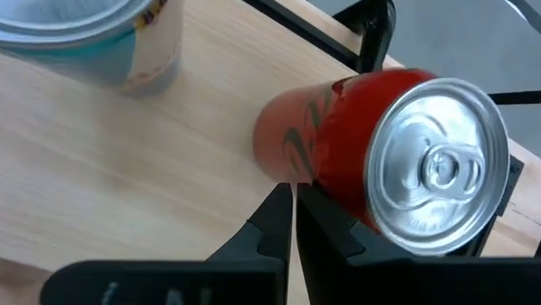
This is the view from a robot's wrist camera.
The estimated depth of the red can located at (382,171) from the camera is 3.8 inches.
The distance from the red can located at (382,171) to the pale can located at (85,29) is 3.4 inches.
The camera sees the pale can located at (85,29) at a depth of 2.1 inches.
